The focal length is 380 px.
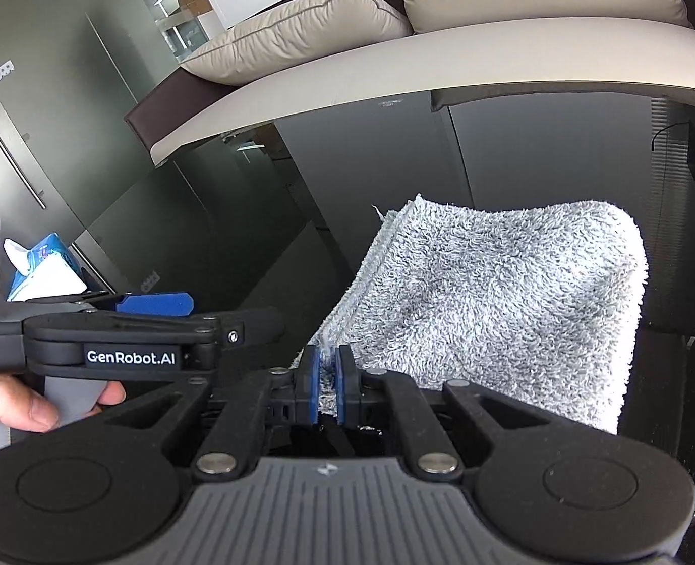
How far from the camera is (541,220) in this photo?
6.72 inches

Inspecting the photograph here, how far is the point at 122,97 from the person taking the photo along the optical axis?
7.874 feet

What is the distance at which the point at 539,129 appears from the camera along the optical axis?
287mm

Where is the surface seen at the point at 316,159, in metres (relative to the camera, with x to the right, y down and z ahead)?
(-0.035, -0.143, 0.420)

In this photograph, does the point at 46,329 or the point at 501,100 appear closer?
the point at 46,329

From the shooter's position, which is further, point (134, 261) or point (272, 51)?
point (272, 51)

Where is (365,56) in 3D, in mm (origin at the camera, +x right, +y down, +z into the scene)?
(57, -627, 912)

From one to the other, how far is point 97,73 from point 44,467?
3.331 meters

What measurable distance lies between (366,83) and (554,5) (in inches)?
25.67

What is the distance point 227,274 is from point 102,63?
124.19 inches

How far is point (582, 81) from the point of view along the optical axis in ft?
1.066

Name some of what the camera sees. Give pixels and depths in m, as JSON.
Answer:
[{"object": "towel", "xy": [492, 301], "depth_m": 0.162}]

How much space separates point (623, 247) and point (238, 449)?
0.566ft

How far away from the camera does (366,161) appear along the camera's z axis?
0.365 metres

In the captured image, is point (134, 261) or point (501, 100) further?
point (134, 261)

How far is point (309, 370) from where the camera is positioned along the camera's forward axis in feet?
0.356

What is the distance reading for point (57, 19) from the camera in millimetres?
1721

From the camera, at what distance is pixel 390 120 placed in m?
0.421
